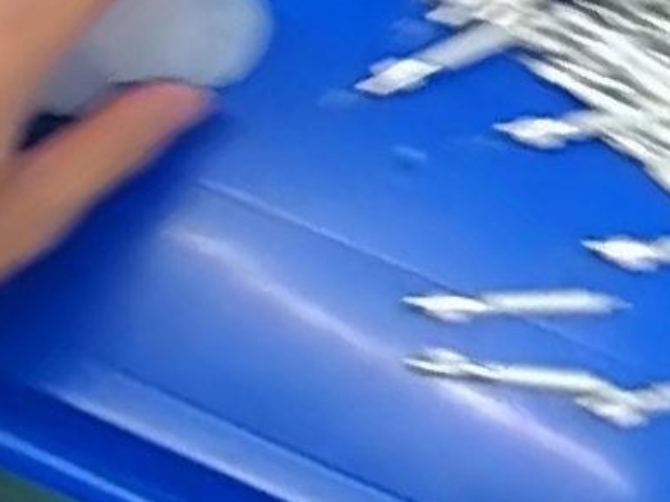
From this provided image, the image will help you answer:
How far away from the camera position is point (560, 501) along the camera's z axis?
33.2cm

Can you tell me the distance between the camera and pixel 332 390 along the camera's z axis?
1.143ft

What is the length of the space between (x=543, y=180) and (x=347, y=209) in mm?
59

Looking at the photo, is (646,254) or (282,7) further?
(282,7)

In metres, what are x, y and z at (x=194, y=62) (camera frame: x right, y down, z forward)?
(-0.043, -0.057, 0.364)

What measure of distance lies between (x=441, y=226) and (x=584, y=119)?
0.053 meters

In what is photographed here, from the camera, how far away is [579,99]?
349 millimetres

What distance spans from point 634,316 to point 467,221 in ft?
0.186

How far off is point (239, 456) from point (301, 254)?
6.0 centimetres

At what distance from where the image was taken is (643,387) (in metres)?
0.334

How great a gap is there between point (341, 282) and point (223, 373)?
0.138ft

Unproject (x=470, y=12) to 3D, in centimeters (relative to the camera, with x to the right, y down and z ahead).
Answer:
(4.1, -7.3, 35.9)

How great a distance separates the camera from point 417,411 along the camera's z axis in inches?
13.55

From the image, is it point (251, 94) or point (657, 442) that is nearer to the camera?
point (657, 442)

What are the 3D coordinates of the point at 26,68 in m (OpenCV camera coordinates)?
(-0.076, -0.046, 0.302)

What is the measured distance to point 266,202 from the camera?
0.359m

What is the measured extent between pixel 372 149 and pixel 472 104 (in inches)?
1.32

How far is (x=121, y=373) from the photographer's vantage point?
349 mm

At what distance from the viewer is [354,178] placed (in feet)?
1.183

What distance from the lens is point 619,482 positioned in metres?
0.328

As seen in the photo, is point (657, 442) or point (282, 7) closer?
point (657, 442)
